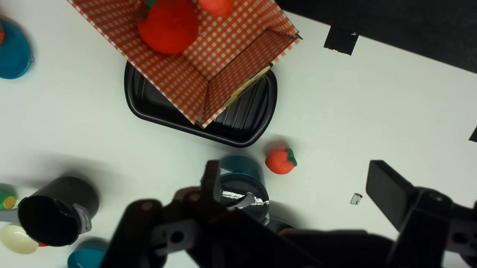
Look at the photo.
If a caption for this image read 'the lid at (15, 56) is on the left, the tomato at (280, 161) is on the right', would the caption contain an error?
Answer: no
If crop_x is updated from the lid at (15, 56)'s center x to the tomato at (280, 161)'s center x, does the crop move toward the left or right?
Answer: right
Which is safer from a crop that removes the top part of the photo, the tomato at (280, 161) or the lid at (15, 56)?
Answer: the tomato
